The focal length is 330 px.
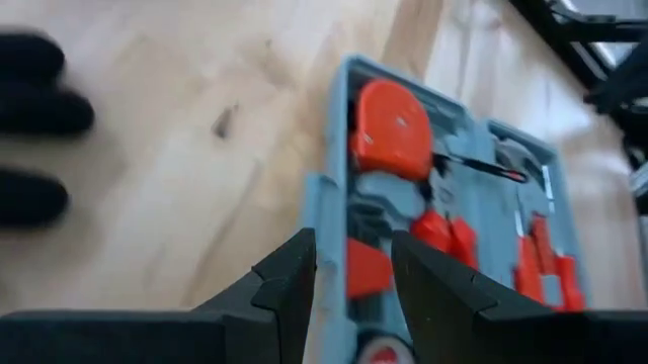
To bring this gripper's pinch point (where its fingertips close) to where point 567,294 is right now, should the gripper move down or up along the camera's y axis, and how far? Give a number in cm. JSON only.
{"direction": "down", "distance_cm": 6.7}

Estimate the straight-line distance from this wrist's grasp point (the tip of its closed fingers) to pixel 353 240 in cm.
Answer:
6.6

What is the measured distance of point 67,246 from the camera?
0.402 ft

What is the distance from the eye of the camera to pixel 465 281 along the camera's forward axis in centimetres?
6.9

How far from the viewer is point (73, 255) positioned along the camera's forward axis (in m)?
0.12

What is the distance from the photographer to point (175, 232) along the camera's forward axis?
0.471 feet

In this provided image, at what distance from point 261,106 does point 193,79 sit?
3.7 cm

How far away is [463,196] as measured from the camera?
222mm

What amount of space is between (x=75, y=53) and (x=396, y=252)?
156 millimetres

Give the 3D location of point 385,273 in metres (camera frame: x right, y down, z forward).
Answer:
(0.032, 0.049, 0.180)

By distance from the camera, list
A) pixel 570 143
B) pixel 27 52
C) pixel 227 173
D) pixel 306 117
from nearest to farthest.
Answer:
1. pixel 27 52
2. pixel 227 173
3. pixel 306 117
4. pixel 570 143

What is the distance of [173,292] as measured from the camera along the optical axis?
0.450 ft

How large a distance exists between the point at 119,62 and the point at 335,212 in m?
0.12

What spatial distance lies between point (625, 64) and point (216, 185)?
24.2 cm

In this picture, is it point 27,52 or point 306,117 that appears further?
point 306,117

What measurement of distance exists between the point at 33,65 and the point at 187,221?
0.08 metres

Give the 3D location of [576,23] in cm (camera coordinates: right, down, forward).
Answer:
(32.0, -20.7, 41.6)

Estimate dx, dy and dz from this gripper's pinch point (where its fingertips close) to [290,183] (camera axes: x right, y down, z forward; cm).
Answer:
(-3.0, -2.0, 7.0)

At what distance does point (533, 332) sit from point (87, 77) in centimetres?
17.6

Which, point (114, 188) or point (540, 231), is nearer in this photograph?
point (114, 188)

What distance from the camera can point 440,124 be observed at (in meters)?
0.24

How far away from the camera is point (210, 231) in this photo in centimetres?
15.1

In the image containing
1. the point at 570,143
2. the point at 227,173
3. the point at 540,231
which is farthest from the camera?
the point at 570,143

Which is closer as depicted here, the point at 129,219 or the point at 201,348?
the point at 201,348

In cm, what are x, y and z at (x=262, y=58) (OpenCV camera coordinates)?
(-3.7, -7.4, 19.1)

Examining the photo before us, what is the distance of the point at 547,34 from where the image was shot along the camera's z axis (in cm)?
43.0

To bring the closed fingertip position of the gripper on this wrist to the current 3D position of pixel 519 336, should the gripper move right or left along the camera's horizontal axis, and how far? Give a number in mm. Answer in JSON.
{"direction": "right", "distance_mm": 18}
